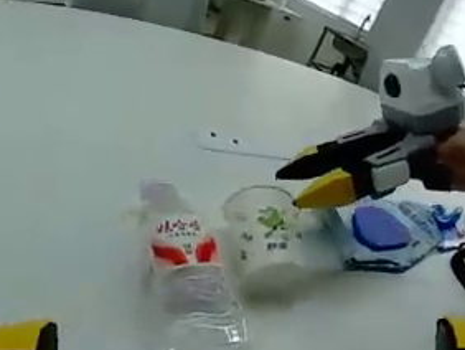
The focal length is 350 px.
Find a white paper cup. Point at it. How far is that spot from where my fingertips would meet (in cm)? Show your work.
Where the fingertips would meet: pixel (240, 307), depth ≈ 12.4 cm
White paper cup: pixel (261, 213), depth ≈ 29.2 cm
Forward = object depth - fingertip depth = 29.2 - 12.4 = 16.8 cm
Right of the fingertips ≈ 1.4 cm
Down from the fingertips ≈ -1.6 cm
Distance = sqrt(forward^2 + right^2 + down^2) = sqrt(16.8^2 + 1.4^2 + (-1.6)^2) = 16.9 cm
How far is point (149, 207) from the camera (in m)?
0.27
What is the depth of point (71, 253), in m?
0.25
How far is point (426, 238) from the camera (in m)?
0.46
